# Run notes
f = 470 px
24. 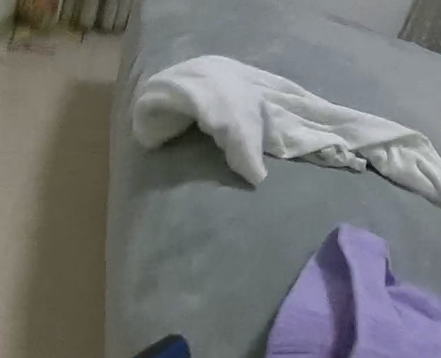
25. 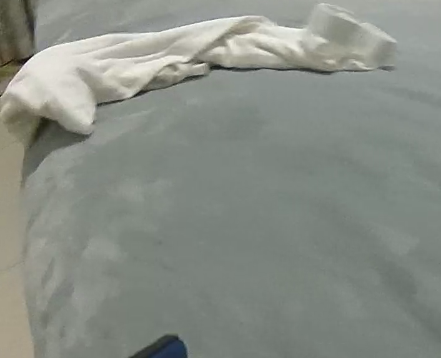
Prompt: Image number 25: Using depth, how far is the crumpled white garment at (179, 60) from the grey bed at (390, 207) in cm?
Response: 24.5cm

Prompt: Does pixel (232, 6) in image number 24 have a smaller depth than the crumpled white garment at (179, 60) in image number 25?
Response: Nope

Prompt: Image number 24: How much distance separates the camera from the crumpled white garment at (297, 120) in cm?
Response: 36.0cm

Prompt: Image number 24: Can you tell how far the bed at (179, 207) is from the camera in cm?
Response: 27.1cm

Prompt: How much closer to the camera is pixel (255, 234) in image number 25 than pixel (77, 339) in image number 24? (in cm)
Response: 47.3cm

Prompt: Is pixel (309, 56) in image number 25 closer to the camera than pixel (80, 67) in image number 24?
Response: Yep

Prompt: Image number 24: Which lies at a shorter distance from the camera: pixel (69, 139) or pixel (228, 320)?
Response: Pixel (228, 320)

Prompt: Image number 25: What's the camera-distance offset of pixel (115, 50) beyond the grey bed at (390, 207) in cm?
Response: 16.7cm

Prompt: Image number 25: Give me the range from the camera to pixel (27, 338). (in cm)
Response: 80.4cm

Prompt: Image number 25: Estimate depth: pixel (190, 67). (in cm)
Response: 40.4cm

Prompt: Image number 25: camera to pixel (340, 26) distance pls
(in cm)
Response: 36.8cm

